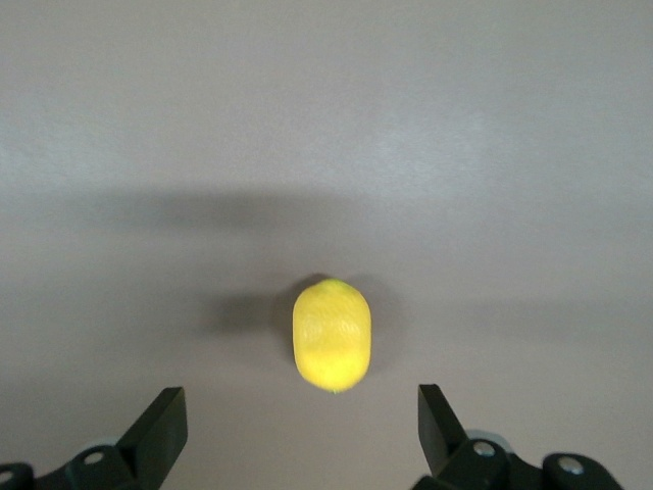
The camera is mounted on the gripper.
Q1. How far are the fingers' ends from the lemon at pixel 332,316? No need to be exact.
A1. Roughly 11 centimetres

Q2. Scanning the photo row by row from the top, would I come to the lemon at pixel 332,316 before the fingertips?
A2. Yes

